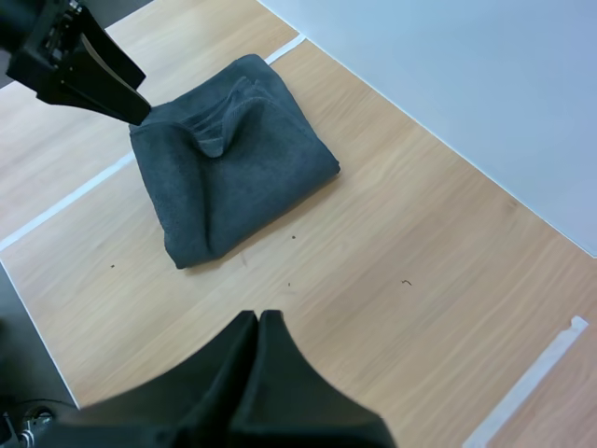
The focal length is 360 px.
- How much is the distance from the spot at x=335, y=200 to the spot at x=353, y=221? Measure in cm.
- About 3.1 cm.
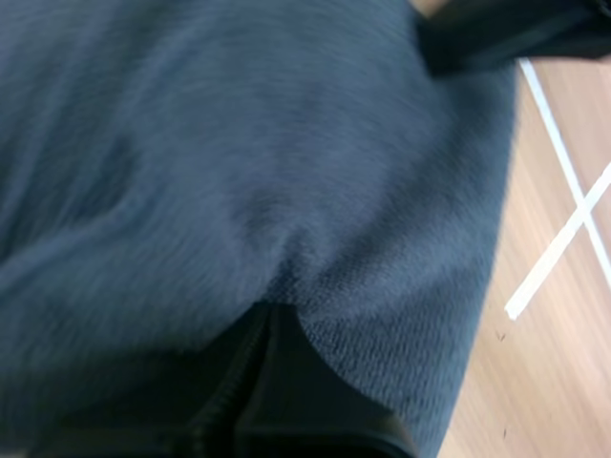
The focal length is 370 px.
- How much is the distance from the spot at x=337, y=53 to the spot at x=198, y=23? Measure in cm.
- About 4.9 cm.
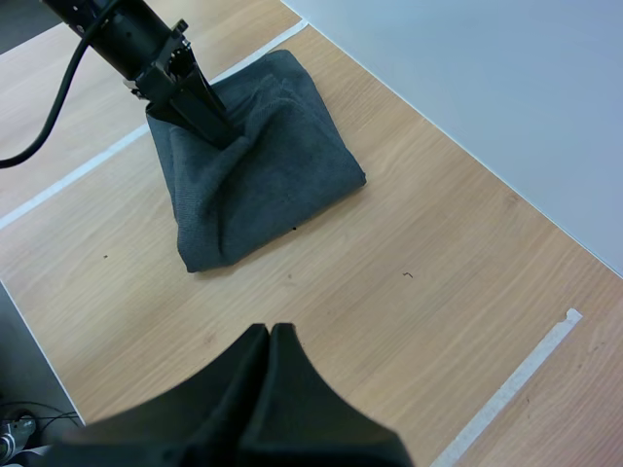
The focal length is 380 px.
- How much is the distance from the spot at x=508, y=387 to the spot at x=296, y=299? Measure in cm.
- About 20.0 cm.
